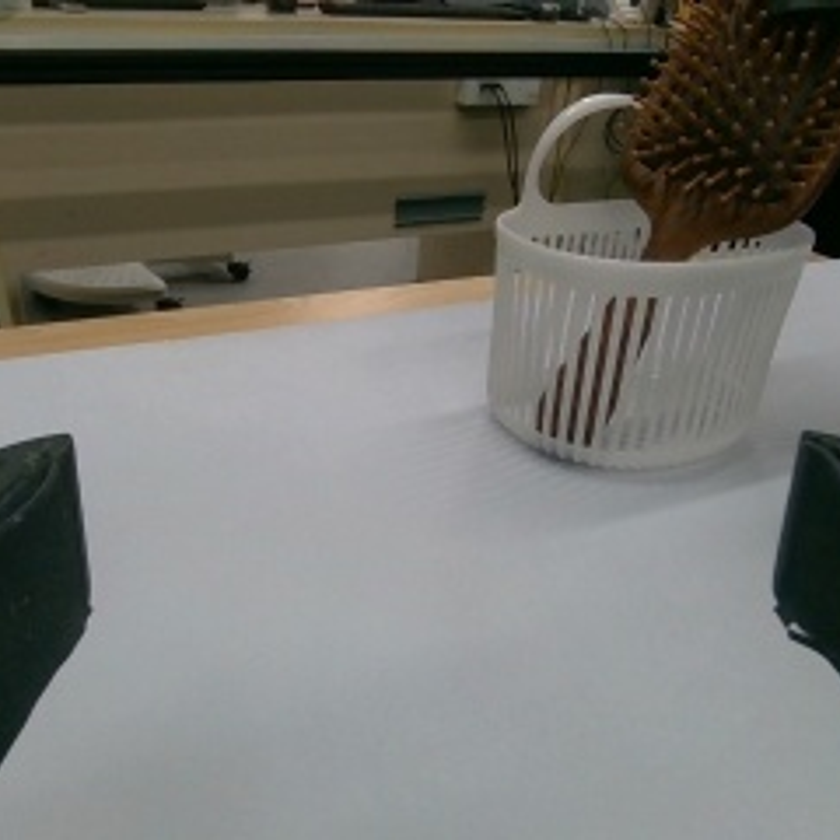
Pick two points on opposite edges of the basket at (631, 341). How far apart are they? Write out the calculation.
Real span ~ 12.2 cm
Edge pixels: (497, 244), (775, 339)
Apparent span = sqrt((775 - 497)**2 + (339 - 244)**2) = 294 px
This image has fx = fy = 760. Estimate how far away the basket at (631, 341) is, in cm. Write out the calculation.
Distance = focal length * real span / apparent span = 760 * 12.2 / 294 = 31.5 cm
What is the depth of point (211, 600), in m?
0.254
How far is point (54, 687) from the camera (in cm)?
22.1
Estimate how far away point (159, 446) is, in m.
0.337
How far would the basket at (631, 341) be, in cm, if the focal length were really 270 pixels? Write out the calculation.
Distance = focal length * real span / apparent span = 270 * 12.2 / 294 = 11.2 cm
